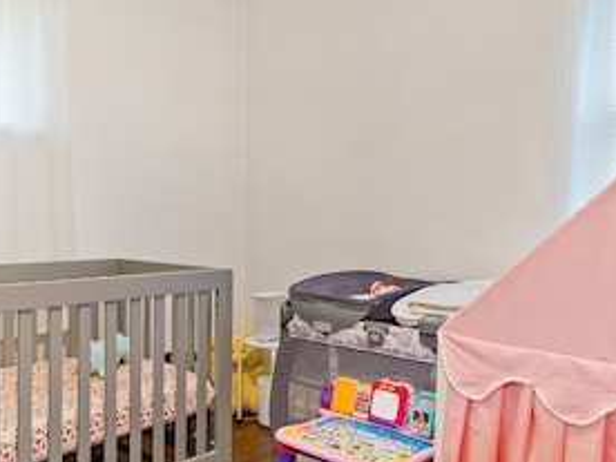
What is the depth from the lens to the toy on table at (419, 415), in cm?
195.6
